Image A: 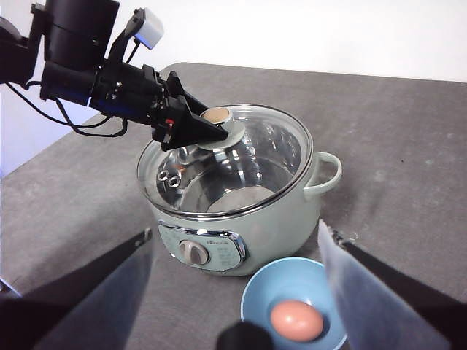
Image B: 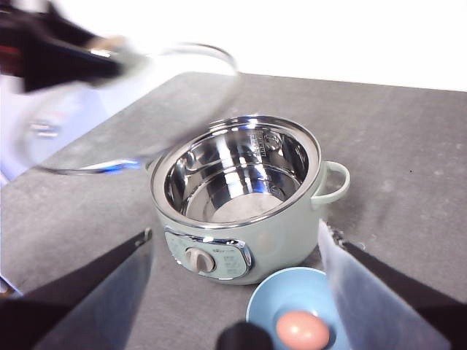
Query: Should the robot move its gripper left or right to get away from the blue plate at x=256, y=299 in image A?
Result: Left
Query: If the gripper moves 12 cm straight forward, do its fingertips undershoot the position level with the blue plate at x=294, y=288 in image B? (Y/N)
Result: Y
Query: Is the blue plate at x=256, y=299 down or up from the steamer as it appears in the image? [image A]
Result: Down
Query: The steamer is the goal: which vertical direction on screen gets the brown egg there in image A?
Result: Up
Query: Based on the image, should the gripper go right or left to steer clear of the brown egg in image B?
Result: Left
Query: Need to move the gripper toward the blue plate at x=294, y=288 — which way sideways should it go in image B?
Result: Right
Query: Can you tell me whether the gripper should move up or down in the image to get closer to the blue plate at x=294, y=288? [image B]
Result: Down
